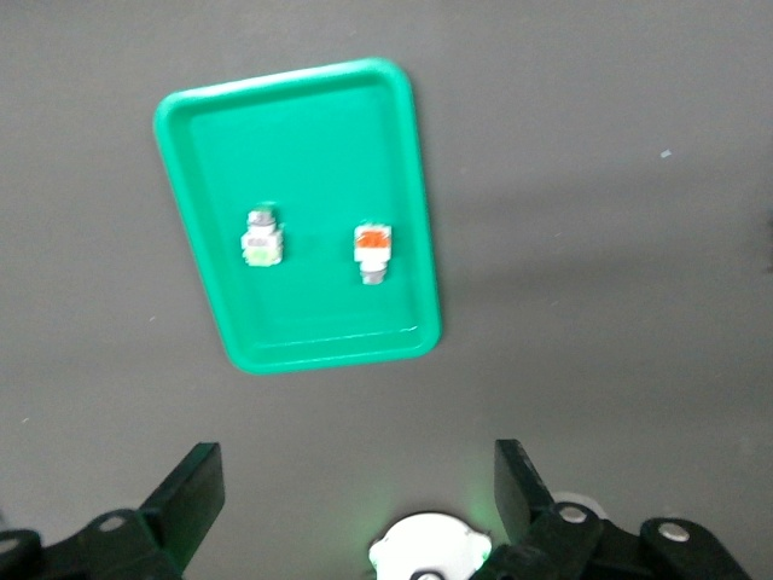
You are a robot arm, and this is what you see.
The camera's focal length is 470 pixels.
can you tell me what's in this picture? a green tray holding two small white connector-like parts, one with an orange patch and one with a pale green patch, sits on a grey surface with black gripper fingers at the bottom of the view.
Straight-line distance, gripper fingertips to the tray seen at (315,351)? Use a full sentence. The separation between the fingertips and the tray seen at (315,351) measures 17.4 inches.
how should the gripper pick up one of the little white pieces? close the fingers gently on its sides and lift it straight up so it clears the rim around it.
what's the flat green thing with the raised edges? a shallow plastic tray
